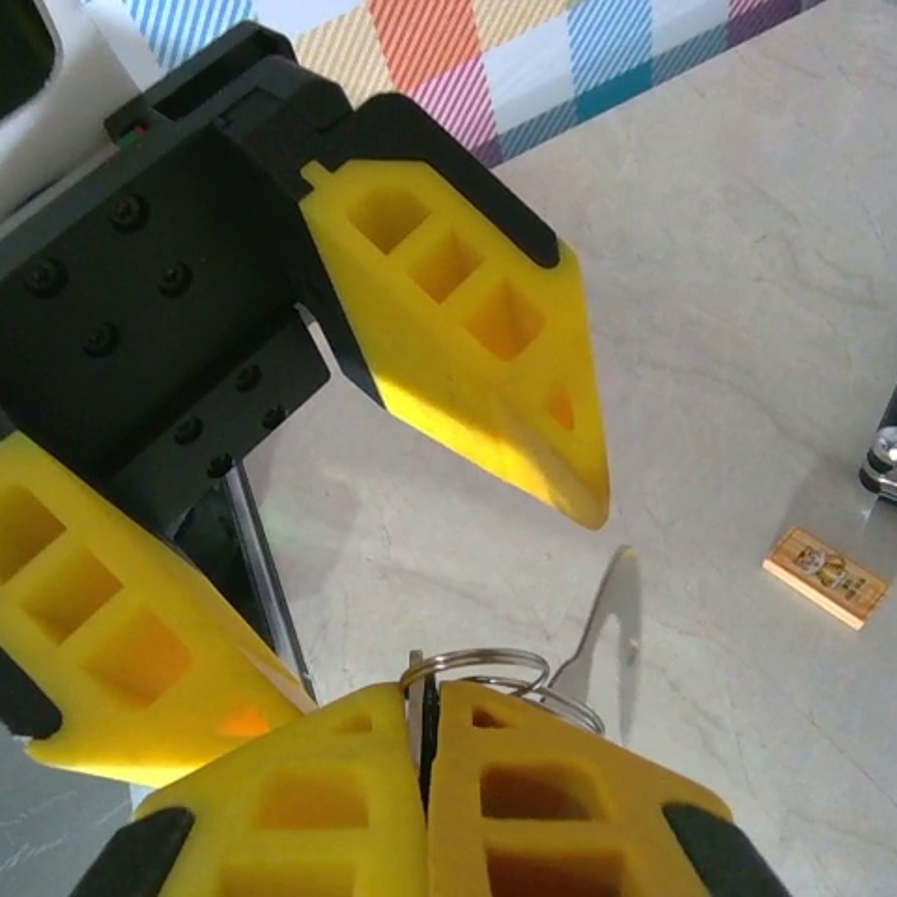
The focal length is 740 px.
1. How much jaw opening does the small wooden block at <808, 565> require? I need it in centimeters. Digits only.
3.2
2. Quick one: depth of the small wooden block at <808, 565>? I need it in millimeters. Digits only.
420
